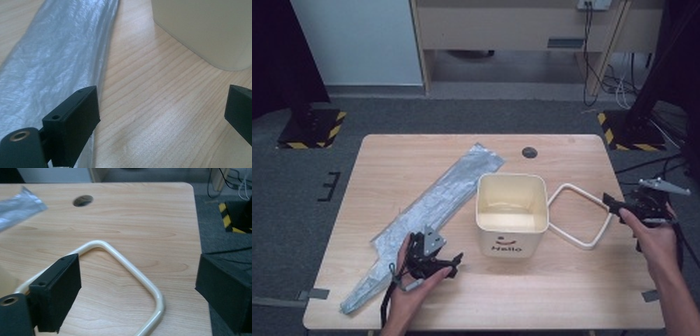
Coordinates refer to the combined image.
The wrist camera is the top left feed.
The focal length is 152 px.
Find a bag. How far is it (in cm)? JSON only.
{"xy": [50, 52], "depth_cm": 16.1}
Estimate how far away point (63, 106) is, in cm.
7.0
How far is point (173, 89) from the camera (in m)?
0.142
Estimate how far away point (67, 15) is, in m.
0.198
